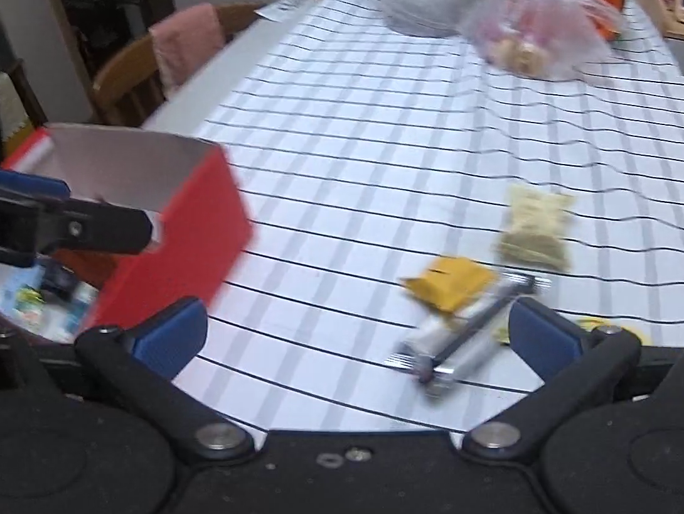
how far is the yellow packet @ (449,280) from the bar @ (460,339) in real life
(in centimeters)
The straight-line distance between the bar and the yellow packet is 5.1 cm.

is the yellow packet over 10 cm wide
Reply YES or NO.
NO

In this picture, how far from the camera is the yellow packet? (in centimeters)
The yellow packet lies at roughly 34.7 cm from the camera.

